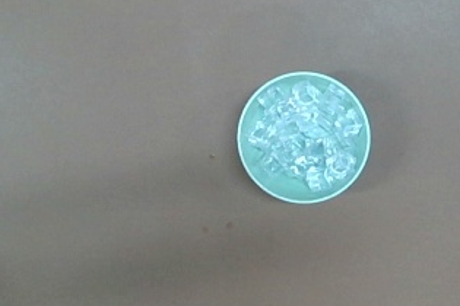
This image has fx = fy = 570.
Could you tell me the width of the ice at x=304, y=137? 4.1 inches.
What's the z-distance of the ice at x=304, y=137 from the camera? 23.5 inches.
